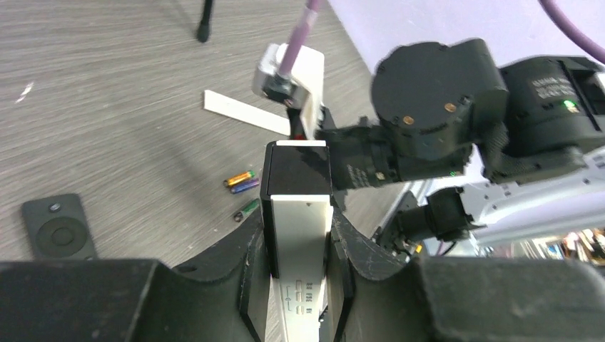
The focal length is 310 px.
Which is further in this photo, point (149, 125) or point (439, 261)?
point (149, 125)

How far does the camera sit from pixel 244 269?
0.242 feet

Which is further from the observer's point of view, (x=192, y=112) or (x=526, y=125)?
(x=192, y=112)

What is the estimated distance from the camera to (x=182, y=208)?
331mm

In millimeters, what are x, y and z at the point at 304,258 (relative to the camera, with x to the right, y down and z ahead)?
(1, 33, 117)

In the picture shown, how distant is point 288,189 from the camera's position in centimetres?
9.8

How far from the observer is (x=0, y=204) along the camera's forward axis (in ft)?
0.770

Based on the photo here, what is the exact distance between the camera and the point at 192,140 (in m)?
0.368

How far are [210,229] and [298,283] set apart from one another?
0.235m

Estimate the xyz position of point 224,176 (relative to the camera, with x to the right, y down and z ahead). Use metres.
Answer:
(-0.096, 0.006, 0.380)

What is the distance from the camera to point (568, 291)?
32 millimetres

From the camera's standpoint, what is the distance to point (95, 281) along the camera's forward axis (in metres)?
0.032

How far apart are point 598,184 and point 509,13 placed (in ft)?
1.367

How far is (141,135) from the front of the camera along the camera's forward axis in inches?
12.90

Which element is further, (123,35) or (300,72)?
(123,35)

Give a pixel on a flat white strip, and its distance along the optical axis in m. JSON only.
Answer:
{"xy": [246, 112], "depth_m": 0.440}

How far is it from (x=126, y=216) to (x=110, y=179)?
0.039 metres

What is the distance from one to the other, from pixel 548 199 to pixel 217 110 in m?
0.460

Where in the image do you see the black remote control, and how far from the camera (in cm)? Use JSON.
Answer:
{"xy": [58, 228], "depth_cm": 24.3}

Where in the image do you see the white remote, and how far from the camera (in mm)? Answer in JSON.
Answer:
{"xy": [296, 235], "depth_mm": 107}
